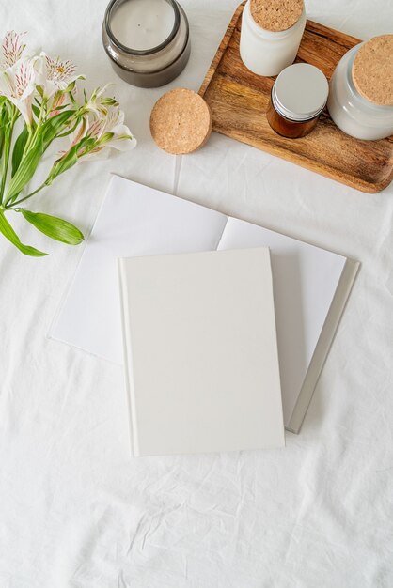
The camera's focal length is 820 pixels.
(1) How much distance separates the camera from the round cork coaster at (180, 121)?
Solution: 90 centimeters
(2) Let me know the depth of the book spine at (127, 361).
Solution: 89 centimeters
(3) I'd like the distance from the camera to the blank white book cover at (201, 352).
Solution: 89 centimeters
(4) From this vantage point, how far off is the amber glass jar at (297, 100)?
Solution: 83 centimeters
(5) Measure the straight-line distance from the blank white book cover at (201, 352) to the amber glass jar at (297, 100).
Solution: 28 centimeters
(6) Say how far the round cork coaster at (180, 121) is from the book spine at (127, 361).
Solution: 27 centimeters
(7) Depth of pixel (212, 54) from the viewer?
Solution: 93 centimeters
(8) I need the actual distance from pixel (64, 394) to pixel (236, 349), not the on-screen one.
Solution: 20 centimeters
